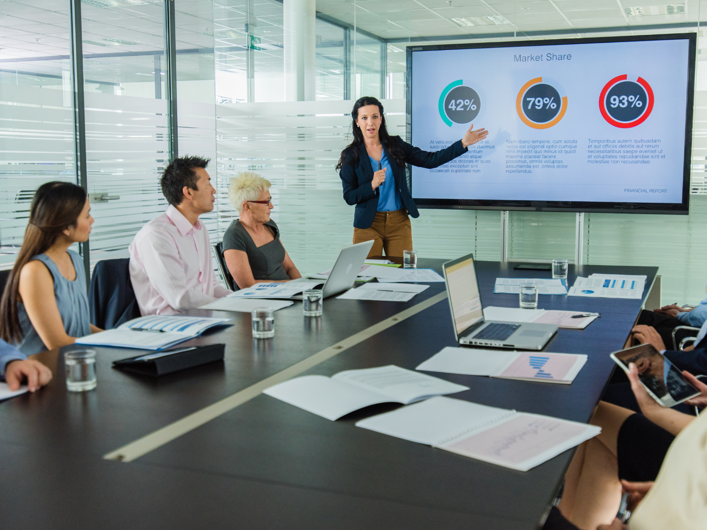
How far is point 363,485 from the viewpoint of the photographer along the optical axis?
121 cm

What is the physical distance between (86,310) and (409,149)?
2967 mm

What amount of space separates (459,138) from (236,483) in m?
4.57

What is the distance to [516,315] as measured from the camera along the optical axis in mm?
2640

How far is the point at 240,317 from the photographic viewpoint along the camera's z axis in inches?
104

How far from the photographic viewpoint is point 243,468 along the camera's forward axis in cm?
128

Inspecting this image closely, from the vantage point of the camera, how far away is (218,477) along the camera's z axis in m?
1.24

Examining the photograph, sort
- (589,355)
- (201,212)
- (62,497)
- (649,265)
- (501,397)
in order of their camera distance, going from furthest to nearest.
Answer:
(649,265) > (201,212) > (589,355) > (501,397) > (62,497)

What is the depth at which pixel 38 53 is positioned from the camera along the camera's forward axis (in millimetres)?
4389

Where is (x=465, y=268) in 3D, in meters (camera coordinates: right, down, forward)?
(0.37, 0.01, 2.38)

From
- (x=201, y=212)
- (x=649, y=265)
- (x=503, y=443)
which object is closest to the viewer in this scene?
(x=503, y=443)

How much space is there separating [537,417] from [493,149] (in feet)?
13.6

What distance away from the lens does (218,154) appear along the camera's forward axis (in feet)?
21.0

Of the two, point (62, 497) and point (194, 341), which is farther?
point (194, 341)

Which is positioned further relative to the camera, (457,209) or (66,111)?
(457,209)

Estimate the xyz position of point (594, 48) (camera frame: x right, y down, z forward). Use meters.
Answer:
(1.70, -1.53, 5.13)

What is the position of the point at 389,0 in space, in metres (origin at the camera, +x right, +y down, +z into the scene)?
(0.29, -2.15, 5.93)

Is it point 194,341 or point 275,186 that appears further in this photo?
point 275,186

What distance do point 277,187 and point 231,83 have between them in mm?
960

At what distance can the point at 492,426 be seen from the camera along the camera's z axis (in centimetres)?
147

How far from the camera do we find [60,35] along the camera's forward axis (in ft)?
14.9

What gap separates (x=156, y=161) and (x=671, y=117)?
373 centimetres

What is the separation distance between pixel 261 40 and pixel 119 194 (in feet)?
6.52
